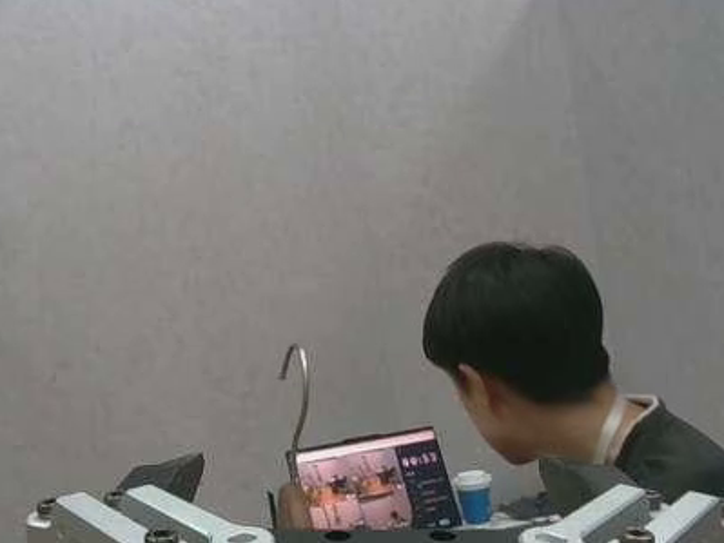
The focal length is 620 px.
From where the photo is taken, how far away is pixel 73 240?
1307 mm

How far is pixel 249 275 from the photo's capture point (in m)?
1.390

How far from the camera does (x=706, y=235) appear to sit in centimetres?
129.9

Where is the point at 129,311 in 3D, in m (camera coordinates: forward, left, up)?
(1.311, 0.493, -0.085)

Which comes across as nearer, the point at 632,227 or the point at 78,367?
the point at 78,367

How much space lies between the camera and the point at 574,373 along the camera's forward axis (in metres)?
0.665

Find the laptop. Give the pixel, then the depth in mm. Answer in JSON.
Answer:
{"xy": [374, 483], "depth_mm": 1204}

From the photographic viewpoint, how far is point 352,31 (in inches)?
61.20

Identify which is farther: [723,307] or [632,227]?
[632,227]

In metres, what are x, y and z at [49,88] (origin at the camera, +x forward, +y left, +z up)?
(1.345, 0.677, 0.398)

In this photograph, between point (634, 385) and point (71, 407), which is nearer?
point (71, 407)

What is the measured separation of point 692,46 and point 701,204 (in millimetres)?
320

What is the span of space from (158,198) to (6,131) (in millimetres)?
343

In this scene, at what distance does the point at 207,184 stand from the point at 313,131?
0.279m

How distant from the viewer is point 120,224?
133.7 cm

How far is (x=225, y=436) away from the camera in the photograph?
131.4cm

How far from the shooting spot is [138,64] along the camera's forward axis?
140.4 centimetres

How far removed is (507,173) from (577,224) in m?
0.229
